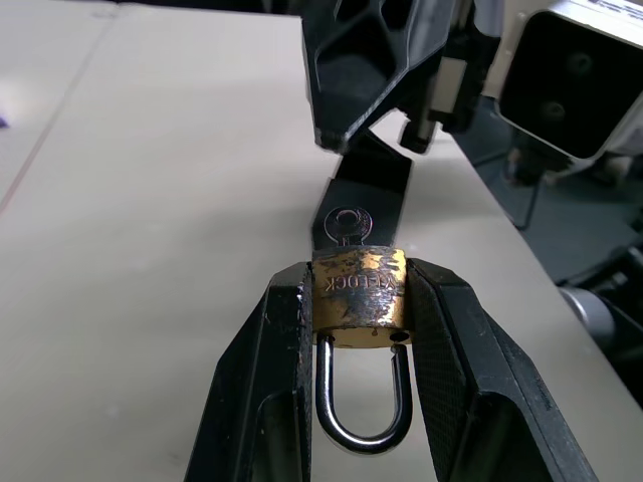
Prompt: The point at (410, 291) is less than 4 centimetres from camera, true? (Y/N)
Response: N.

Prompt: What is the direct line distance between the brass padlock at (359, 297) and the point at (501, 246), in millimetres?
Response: Straight line: 247 millimetres.

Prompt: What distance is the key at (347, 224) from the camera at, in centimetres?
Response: Looks like 11 centimetres.

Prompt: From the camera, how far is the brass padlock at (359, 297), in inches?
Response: The brass padlock at (359, 297) sits about 3 inches away.

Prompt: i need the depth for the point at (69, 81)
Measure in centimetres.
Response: I'd say 38 centimetres.

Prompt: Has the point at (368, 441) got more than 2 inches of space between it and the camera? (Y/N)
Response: Y.

